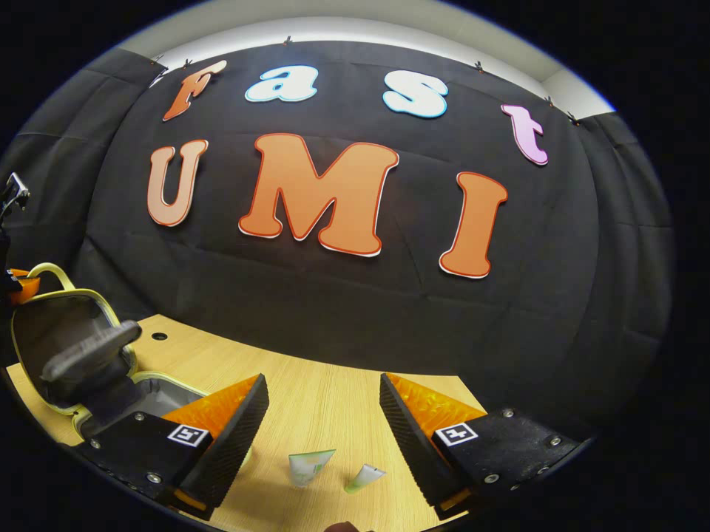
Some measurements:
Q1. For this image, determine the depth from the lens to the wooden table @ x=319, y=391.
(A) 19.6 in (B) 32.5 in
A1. A

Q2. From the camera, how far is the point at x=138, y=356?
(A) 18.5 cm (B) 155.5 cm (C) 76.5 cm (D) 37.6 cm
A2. D

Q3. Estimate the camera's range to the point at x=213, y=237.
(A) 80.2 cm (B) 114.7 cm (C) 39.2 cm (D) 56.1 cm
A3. D

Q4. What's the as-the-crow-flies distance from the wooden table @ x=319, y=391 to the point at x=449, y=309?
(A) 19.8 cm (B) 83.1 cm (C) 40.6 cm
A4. C

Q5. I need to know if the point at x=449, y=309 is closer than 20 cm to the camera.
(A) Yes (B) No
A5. B

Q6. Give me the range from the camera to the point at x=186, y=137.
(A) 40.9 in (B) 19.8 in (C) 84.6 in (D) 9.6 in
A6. B

